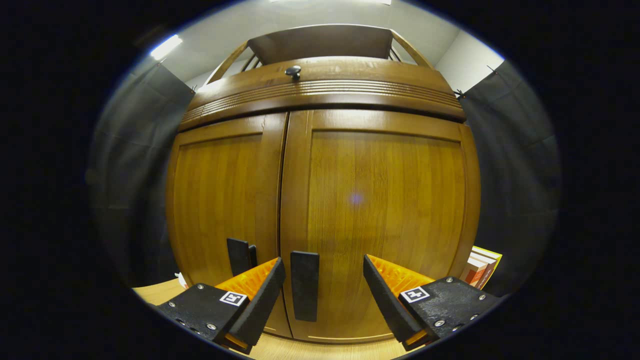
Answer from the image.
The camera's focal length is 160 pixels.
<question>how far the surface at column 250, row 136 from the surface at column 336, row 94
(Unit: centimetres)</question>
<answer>Somewhere around 14.4 cm.</answer>
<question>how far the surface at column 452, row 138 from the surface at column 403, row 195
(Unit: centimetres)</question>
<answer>Somewhere around 12.5 cm.</answer>
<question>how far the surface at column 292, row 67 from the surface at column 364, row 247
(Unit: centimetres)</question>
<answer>Somewhere around 32.0 cm.</answer>
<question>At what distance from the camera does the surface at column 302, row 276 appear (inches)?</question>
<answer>About 5.8 in.</answer>
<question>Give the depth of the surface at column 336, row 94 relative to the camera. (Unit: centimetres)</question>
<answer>I'd say 19.5 cm.</answer>
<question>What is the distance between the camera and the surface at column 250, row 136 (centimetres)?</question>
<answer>About 20.8 cm from the camera.</answer>
